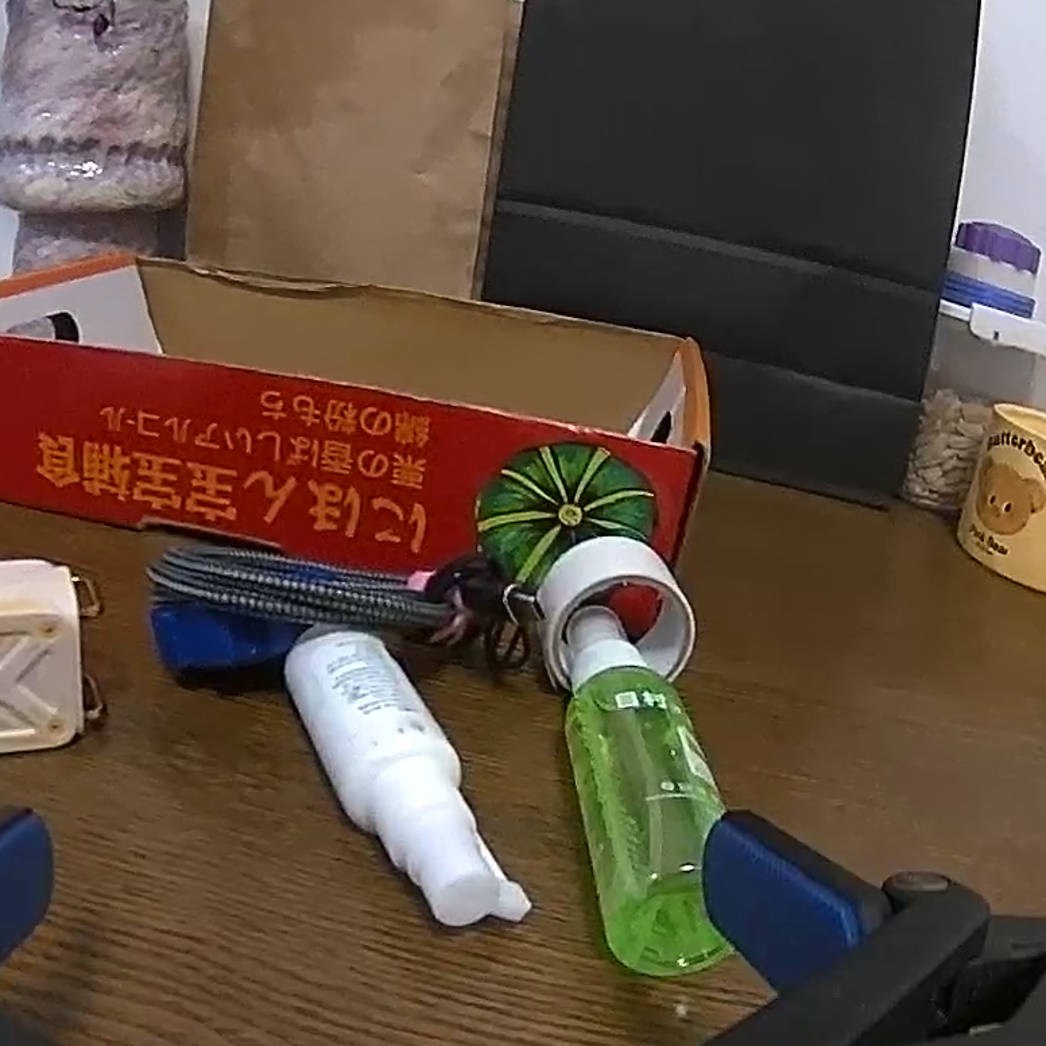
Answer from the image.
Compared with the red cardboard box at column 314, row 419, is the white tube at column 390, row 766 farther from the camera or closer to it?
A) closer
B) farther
A
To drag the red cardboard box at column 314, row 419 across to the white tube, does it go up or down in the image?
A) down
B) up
A
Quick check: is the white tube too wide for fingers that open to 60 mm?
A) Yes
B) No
B
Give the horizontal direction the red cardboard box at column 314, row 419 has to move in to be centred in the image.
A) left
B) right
B
